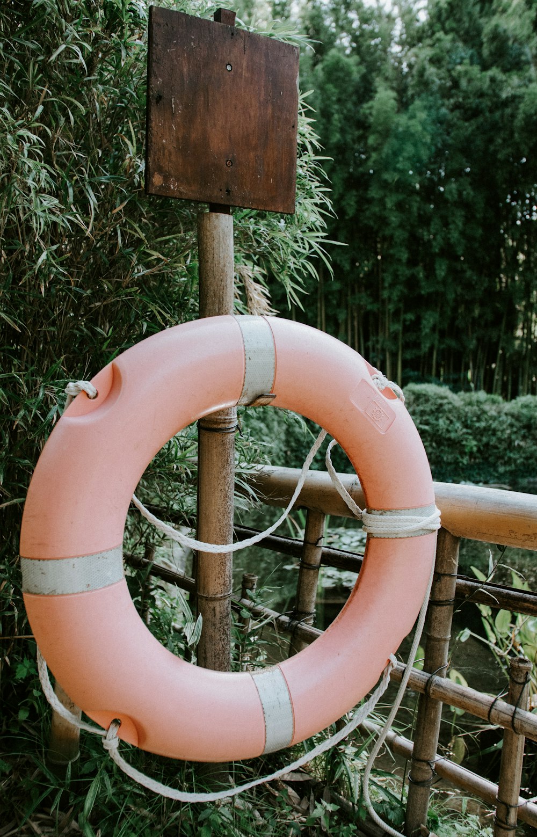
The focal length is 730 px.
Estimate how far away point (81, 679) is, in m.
1.065
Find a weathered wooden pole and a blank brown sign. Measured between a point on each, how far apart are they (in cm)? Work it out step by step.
Weathered wooden pole: at (215, 455), depth ≈ 131.0 cm
Blank brown sign: at (219, 113), depth ≈ 126.5 cm
Gap in the image plane ≈ 59.4 cm
Depth gap = 131.0 - 126.5 = 4.5 cm
Total distance = √(gap in the image plane² + depth gap²) = √(59.4² + 4.5²) = 59.6 cm
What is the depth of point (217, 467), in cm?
131.4
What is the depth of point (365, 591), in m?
1.244
